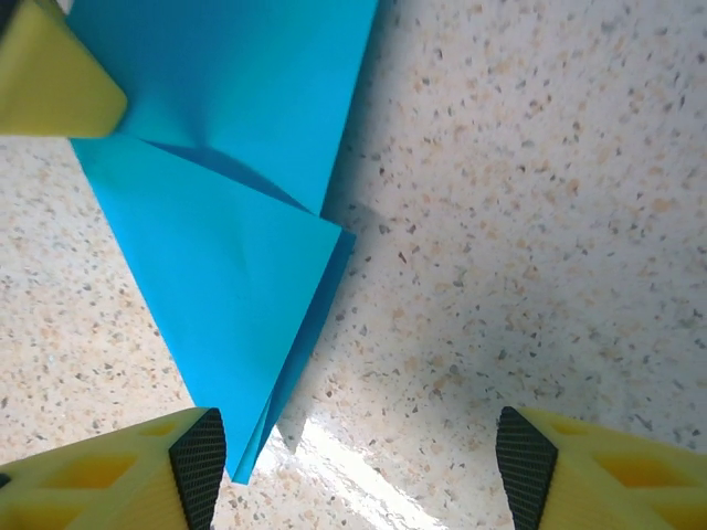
- the paper near (234, 265) lateral displacement from the gripper axis: 4.2 cm left.
- the paper near (234, 265) forward distance from tips along the approach axis: 6.1 cm.
- vertical error from the gripper axis to the paper near (234, 265), wrist view: 1.0 cm up.
